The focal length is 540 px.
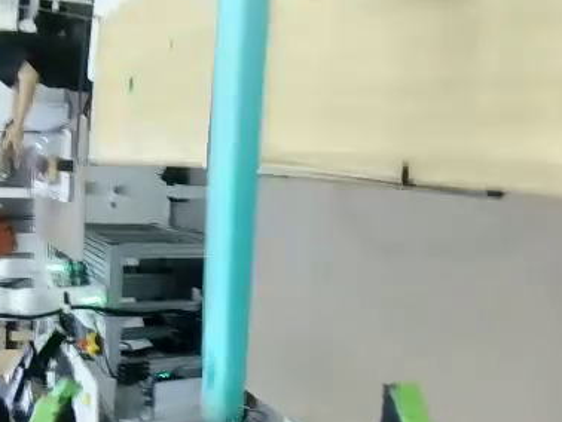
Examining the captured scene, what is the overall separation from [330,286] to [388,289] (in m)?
0.123

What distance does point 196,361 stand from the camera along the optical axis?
254.8cm

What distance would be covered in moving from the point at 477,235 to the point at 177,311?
80.02 inches

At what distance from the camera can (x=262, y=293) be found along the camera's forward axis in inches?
37.95

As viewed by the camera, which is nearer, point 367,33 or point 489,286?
point 367,33

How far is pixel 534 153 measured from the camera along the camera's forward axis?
0.644 feet

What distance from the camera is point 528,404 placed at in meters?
0.523

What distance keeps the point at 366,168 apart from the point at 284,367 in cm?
69.3

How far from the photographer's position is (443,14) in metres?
0.233

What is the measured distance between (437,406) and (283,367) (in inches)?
13.54

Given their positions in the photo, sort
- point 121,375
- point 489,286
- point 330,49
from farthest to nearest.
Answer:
point 121,375, point 489,286, point 330,49

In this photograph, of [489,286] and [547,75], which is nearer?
[547,75]

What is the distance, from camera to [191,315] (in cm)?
255.3

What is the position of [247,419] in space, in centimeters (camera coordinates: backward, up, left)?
(-261.0, -106.9, 15.6)

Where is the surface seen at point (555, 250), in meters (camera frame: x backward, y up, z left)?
(-0.513, -0.036, -0.288)

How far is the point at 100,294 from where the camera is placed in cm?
222.5

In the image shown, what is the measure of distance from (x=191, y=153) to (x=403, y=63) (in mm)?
234

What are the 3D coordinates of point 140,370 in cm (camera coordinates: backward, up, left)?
(-248.7, -78.3, 68.1)

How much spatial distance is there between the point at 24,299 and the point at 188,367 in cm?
90.9

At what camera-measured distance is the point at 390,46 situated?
0.261m

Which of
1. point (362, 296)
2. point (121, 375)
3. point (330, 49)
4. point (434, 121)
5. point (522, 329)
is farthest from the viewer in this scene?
point (121, 375)

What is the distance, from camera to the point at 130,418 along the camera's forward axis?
98.34 inches

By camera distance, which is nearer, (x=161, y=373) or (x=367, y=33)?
(x=367, y=33)
